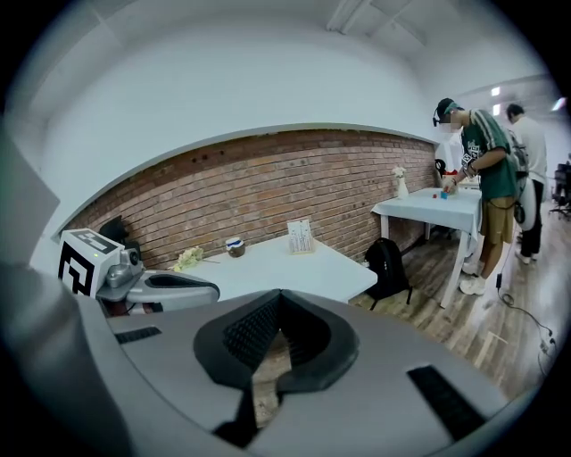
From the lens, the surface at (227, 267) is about 57.1 centimeters away.
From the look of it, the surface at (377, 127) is 85.5 centimeters from the camera.
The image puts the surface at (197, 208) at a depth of 79.0 centimeters.
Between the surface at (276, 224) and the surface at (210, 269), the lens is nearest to the surface at (210, 269).
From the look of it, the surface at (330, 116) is 75.8 centimeters from the camera.
